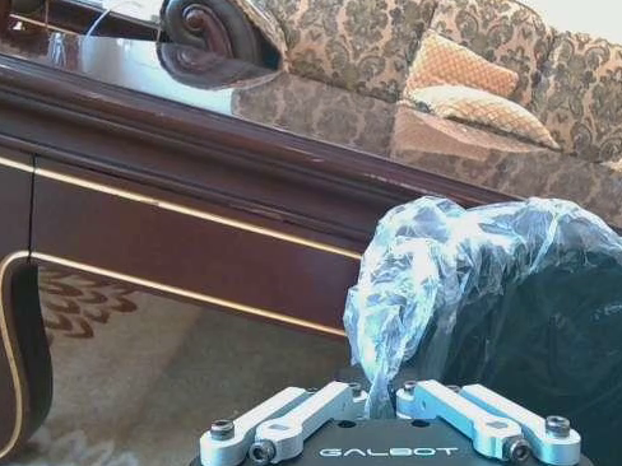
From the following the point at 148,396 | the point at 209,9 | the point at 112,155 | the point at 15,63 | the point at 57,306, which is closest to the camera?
the point at 15,63

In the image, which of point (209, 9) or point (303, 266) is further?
point (209, 9)

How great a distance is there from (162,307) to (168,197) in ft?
1.988

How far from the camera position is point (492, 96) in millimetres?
1578

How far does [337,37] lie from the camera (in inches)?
79.31

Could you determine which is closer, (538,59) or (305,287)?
(305,287)

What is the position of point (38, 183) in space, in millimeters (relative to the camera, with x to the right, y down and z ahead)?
(-262, -47, 504)

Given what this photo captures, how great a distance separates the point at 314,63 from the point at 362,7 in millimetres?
285

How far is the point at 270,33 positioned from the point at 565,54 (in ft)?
3.941

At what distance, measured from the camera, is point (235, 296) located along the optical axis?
528 millimetres

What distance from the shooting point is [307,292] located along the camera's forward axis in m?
0.519

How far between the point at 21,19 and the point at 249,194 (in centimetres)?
105.2

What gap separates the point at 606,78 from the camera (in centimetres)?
194.7

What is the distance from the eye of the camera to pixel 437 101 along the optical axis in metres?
1.563

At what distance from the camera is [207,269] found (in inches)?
20.49

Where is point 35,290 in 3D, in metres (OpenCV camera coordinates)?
(-0.315, 0.067, 0.591)

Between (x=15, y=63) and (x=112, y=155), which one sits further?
(x=112, y=155)

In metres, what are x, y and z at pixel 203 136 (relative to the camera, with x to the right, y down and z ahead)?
(-0.093, -0.083, 0.446)

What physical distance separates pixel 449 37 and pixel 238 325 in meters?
1.529

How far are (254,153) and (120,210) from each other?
0.516ft

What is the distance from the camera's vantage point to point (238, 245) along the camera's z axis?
1.667 ft

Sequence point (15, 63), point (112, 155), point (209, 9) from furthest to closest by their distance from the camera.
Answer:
point (209, 9) > point (112, 155) > point (15, 63)

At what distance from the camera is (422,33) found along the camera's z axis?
2.012 m
